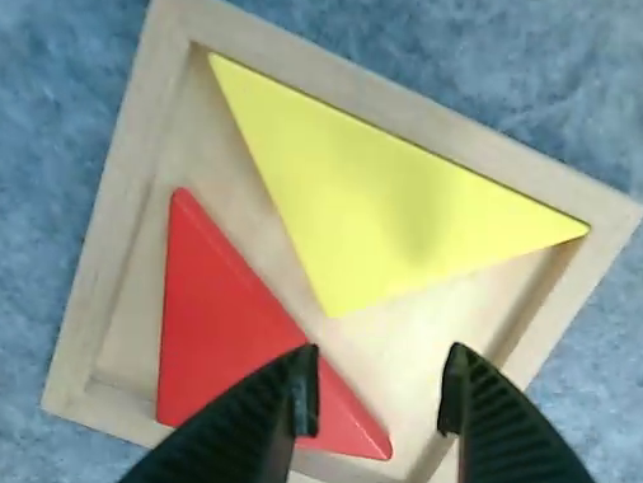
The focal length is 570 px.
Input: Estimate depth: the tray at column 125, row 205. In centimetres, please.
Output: Somewhere near 14.1cm.
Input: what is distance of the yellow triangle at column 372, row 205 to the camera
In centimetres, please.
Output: 13.3cm, roughly.
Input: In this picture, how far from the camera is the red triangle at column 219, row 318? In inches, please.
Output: I'd say 5.8in.
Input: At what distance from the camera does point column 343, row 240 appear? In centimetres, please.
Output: It's about 13.7cm away.
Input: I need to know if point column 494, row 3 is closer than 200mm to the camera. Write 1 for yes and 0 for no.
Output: 1
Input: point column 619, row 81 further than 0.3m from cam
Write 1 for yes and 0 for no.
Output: 0
